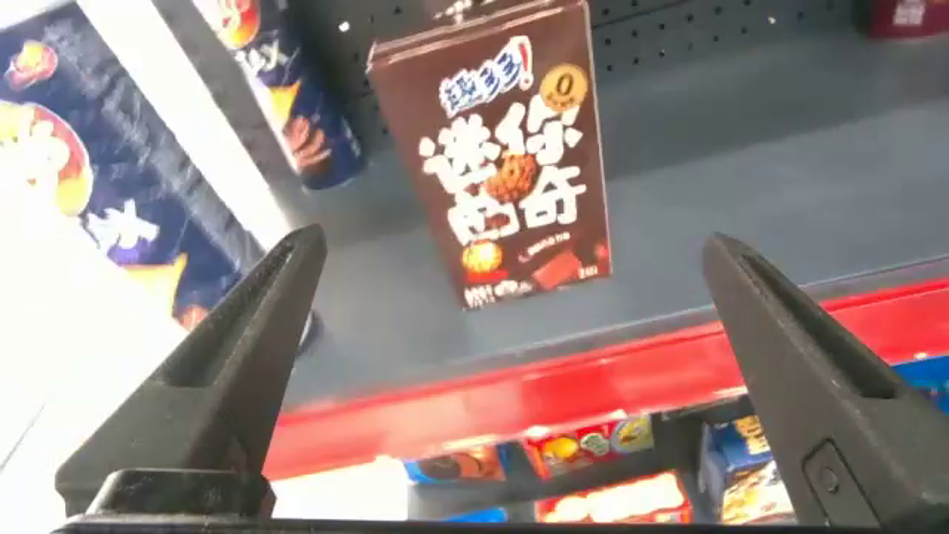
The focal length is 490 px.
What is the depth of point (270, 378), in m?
0.090
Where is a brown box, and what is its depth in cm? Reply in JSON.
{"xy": [510, 163], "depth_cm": 22.8}
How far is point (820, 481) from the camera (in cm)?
7.8
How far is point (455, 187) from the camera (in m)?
0.235
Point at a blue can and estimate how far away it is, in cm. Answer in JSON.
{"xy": [304, 103], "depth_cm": 41.2}
